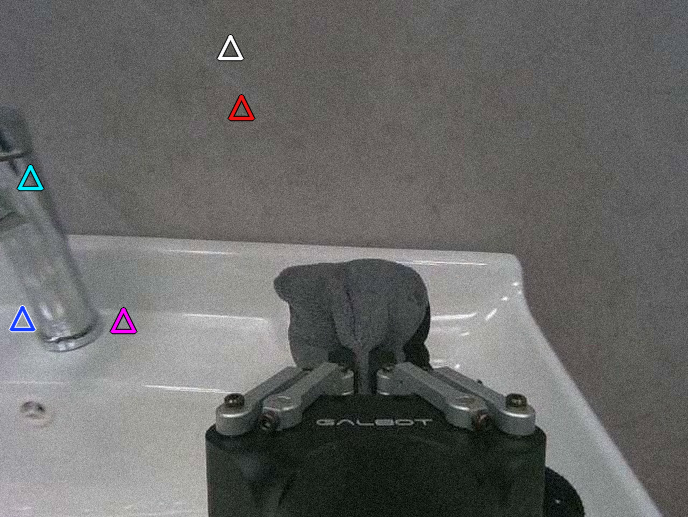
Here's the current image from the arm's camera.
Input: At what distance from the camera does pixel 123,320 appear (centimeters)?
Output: approx. 39.3 centimeters
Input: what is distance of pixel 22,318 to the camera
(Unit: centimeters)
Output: approx. 39.0 centimeters
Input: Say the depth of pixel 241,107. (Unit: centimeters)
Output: approx. 34.8 centimeters
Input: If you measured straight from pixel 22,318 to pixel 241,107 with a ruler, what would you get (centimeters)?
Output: approx. 28.4 centimeters
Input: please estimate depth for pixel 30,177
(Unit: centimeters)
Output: approx. 29.8 centimeters
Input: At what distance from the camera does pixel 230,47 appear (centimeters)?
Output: approx. 32.8 centimeters
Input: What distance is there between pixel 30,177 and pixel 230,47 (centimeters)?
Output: approx. 17.5 centimeters
